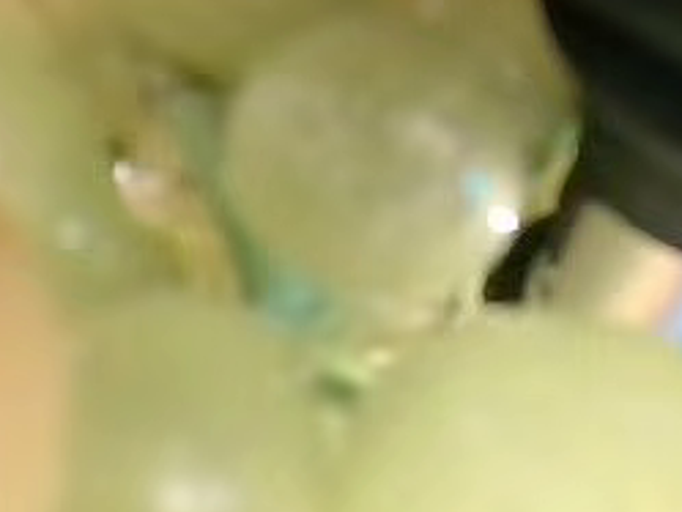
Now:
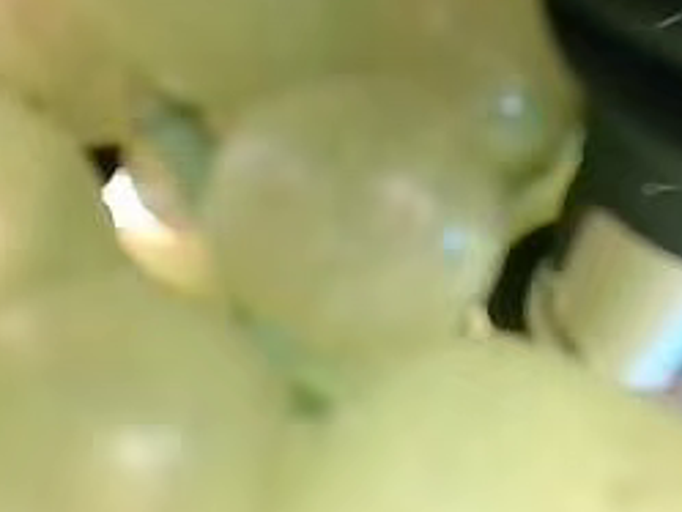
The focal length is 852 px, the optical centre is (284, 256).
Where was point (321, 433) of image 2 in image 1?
moved
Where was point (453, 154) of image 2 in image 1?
moved
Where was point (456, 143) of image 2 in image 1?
moved
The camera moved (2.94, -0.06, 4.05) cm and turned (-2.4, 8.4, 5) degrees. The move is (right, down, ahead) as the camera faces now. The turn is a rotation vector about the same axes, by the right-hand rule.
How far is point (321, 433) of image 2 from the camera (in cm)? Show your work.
Same point in image 1: it moved, so can't triangulate
Depth ≈ 7.3 cm
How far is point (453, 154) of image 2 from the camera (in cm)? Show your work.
Same point in image 1: it moved, so can't triangulate
Depth ≈ 6.8 cm
